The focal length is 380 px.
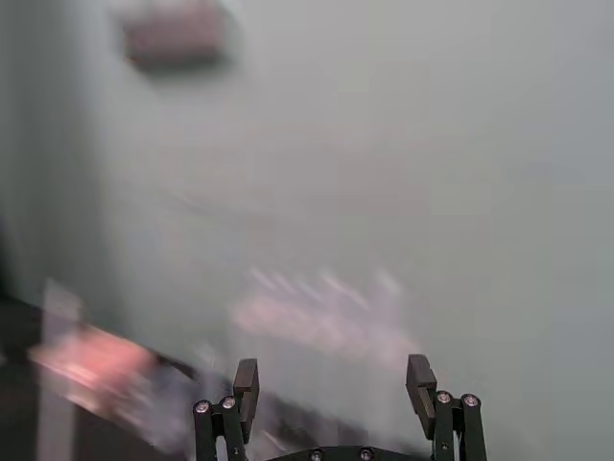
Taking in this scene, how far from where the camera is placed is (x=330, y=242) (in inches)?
28.02

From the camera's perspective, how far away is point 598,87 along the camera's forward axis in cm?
47.6

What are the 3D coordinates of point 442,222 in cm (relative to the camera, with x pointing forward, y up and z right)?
(60.3, 2.3, 21.1)

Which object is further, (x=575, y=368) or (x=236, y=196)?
(x=236, y=196)

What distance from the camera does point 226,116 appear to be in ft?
2.47

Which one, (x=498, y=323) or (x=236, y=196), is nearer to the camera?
(x=498, y=323)

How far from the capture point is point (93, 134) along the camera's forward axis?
95.6 centimetres

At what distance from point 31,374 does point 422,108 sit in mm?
701

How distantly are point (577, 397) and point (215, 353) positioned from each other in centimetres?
74.9

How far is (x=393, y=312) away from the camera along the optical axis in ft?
2.23

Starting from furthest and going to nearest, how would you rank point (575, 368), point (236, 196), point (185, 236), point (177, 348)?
point (177, 348) → point (185, 236) → point (236, 196) → point (575, 368)

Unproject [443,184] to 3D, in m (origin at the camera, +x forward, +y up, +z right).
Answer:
(0.586, 0.080, 0.206)

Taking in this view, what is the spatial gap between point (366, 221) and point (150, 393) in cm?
42.0

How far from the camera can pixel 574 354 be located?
22.01 inches

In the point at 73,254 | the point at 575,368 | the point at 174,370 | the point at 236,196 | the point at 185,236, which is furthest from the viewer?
the point at 73,254

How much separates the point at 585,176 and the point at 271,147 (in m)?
0.50

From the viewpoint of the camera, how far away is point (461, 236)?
58.9 centimetres

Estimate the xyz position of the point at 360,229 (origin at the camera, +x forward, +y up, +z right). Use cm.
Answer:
(67.5, 1.3, 8.8)

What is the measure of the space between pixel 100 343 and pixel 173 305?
1.489 feet

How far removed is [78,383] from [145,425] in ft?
0.37

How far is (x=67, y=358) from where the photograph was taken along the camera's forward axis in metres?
0.49

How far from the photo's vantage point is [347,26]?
23.72 inches
